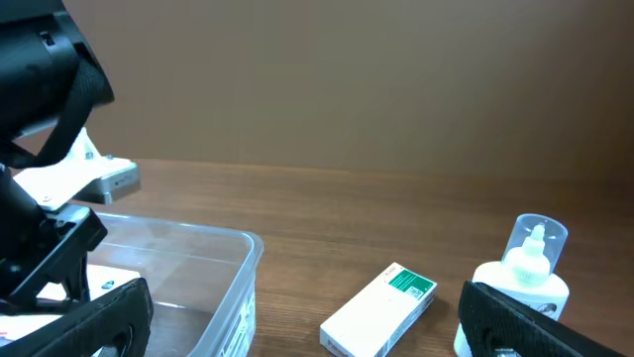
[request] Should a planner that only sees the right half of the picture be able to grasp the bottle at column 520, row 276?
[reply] Yes
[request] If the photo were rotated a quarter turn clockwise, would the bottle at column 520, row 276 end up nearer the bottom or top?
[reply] Bottom
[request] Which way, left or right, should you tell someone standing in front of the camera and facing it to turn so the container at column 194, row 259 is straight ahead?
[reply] Right
